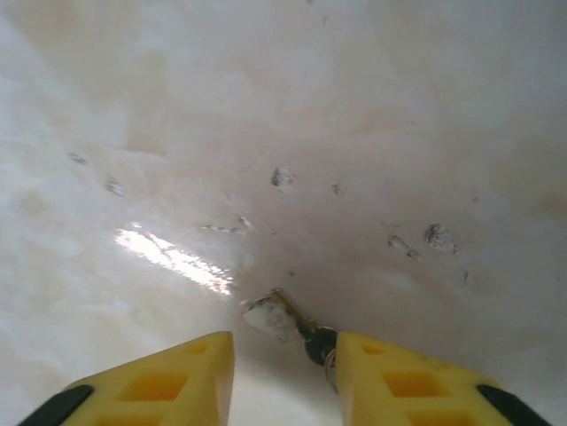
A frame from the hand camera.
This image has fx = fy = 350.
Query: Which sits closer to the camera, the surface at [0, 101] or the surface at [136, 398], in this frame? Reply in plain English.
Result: The surface at [136, 398], by the look of it.
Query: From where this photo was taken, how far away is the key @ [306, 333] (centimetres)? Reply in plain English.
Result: Depth: 10.8 centimetres.
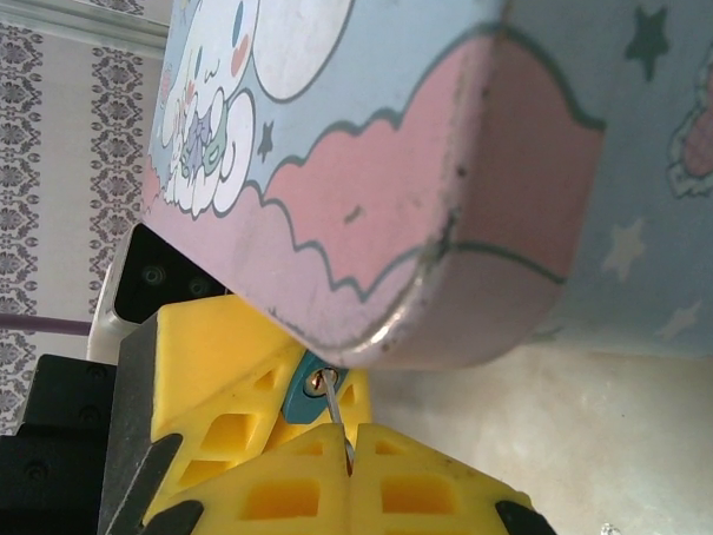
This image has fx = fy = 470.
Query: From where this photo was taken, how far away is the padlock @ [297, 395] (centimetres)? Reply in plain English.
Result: Depth: 10.1 centimetres.
